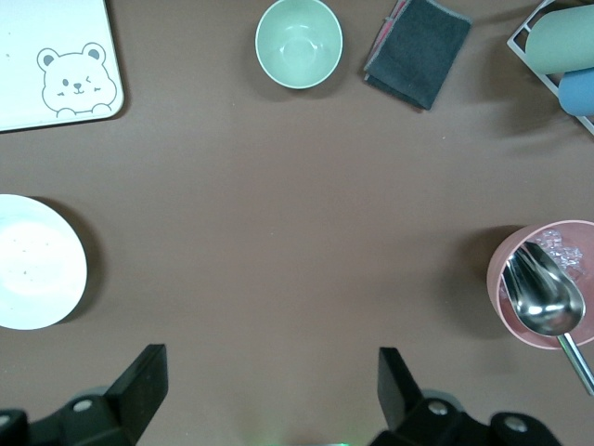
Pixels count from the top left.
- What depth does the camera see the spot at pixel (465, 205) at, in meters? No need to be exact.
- 0.59 m
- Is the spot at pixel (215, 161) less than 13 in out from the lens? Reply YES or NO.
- NO
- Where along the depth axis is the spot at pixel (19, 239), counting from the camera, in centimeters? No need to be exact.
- 59 cm
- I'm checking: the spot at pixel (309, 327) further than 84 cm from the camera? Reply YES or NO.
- NO
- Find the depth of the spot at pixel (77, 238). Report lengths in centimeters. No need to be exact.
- 58 cm
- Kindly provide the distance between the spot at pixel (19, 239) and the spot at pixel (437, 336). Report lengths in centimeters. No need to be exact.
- 73 cm
